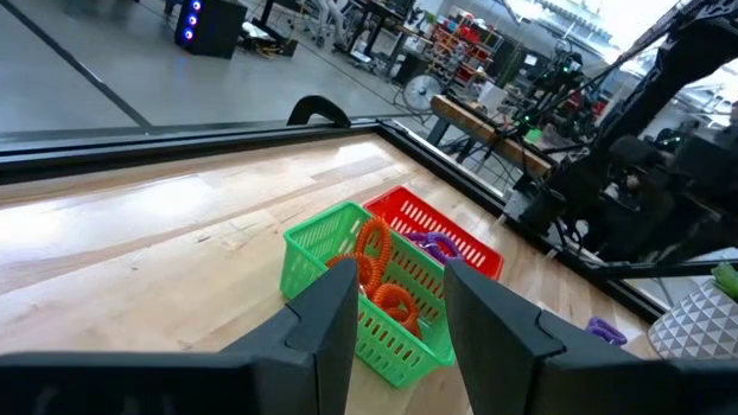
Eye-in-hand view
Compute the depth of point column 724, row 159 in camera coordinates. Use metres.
0.327 metres
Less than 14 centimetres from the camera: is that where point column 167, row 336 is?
no
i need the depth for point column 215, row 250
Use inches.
12.6 inches
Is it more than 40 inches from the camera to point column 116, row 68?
yes
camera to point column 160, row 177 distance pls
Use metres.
0.362 metres
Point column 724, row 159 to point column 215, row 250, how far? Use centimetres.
44.4 centimetres
